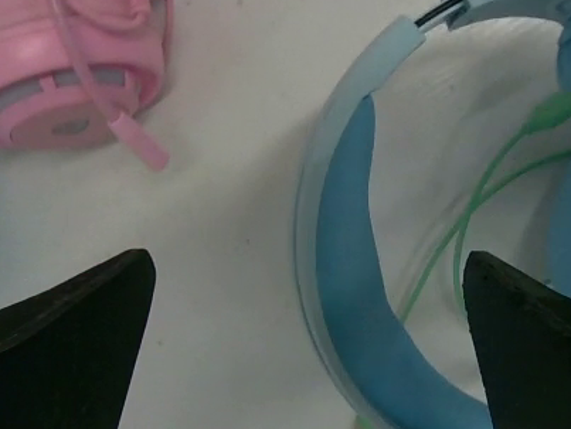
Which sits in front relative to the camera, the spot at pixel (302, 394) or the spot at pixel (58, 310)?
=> spot at pixel (58, 310)
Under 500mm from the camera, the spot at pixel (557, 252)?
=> yes
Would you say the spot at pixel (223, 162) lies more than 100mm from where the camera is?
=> yes
